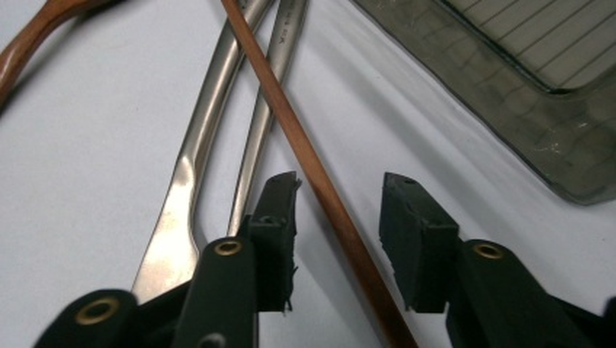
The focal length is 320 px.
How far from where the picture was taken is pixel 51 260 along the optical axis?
117 millimetres

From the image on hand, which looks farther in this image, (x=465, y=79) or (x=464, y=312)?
(x=465, y=79)

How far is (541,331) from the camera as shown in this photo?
4.6cm

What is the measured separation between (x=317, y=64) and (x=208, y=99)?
49 millimetres

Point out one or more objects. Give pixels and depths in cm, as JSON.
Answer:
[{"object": "silver metal fork", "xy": [265, 109], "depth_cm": 13.0}, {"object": "chopstick", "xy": [320, 180], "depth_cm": 11.3}]

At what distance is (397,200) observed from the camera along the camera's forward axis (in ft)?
0.269

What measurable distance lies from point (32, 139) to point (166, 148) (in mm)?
62

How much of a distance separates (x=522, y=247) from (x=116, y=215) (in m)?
0.148

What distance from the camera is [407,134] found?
123 mm

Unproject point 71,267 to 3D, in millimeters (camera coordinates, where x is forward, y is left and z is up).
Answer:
(116, 87, -34)

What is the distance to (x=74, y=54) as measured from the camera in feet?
0.491

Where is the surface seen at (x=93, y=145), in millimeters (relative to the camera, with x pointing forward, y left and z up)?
(132, 90, 13)

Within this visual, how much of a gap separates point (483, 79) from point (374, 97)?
0.130ft

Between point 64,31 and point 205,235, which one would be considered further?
point 64,31

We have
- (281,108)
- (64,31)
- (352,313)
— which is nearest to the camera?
(352,313)

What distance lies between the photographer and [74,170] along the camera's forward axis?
0.424ft

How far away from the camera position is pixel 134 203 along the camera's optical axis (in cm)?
12.2

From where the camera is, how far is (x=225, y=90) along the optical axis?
135 mm
